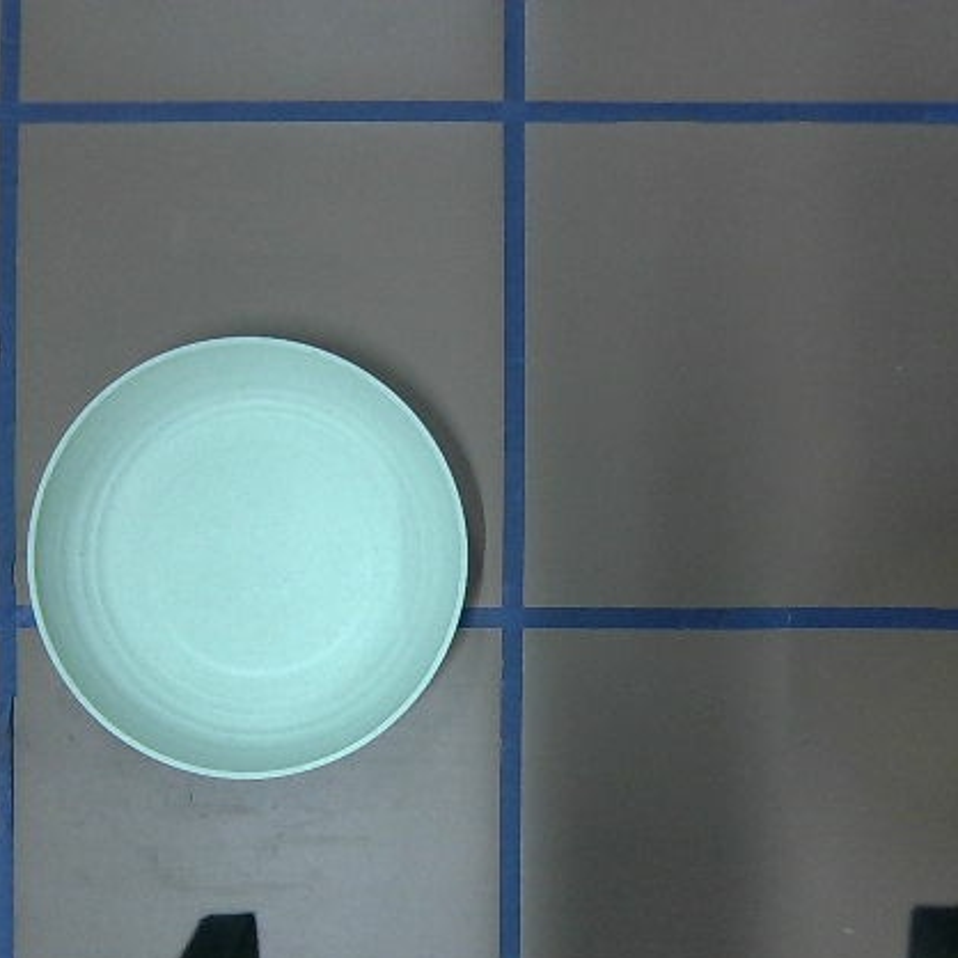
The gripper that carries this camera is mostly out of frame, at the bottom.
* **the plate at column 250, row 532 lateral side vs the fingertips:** Left.
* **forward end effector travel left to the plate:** 35 cm.
